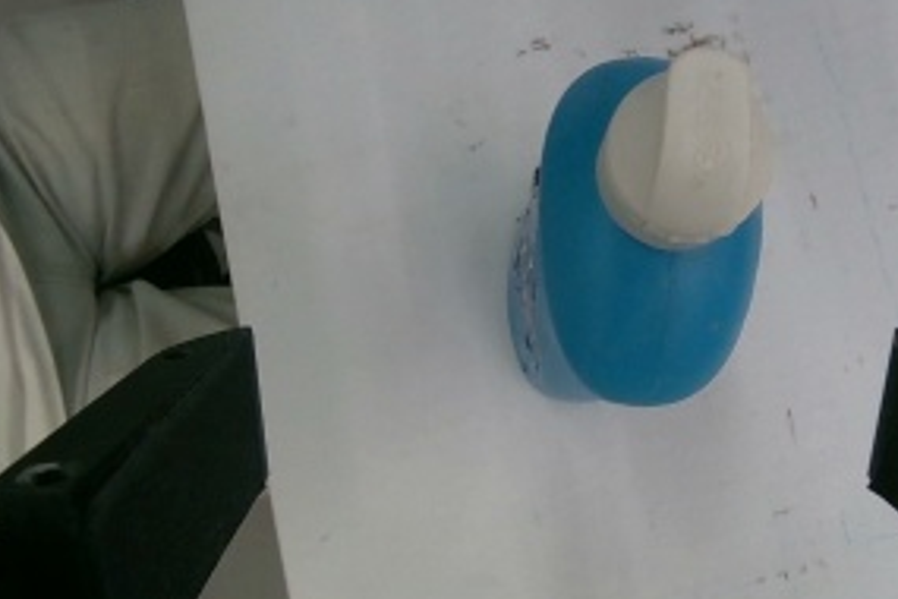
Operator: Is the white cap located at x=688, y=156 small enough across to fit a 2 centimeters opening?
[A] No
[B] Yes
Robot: A
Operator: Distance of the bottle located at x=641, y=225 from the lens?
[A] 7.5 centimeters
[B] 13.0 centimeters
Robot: B
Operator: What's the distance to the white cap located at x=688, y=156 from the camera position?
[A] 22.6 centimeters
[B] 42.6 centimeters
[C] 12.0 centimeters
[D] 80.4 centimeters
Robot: C
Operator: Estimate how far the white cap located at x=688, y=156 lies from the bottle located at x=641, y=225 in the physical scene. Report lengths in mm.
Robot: 16 millimeters
